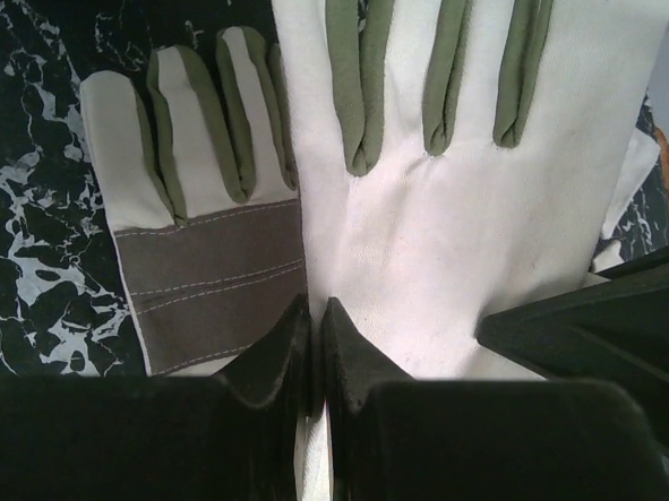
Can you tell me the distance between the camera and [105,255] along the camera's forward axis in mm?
213

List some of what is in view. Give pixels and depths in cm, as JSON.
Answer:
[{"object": "cream-white glove", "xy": [453, 223], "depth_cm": 16.4}]

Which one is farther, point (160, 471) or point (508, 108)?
point (508, 108)

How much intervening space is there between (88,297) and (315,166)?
143 millimetres

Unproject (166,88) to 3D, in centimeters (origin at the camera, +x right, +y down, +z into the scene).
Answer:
(-8.5, -8.2, 22.0)

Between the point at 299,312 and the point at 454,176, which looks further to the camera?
the point at 454,176

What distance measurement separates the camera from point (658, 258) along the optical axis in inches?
6.17

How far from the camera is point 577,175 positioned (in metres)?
0.166

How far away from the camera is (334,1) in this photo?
5.04 inches

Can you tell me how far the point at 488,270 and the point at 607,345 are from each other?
1.86 inches

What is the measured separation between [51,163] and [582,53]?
22.5 cm

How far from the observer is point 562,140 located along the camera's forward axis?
0.162 meters

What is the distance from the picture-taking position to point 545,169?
0.165m

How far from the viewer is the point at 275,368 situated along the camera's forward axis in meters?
0.085

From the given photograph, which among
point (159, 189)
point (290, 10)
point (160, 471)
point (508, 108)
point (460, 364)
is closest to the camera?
point (160, 471)

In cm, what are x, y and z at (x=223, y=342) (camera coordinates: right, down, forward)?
(-5.8, 4.8, 23.1)

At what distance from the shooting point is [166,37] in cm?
23.1

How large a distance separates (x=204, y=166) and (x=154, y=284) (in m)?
0.065
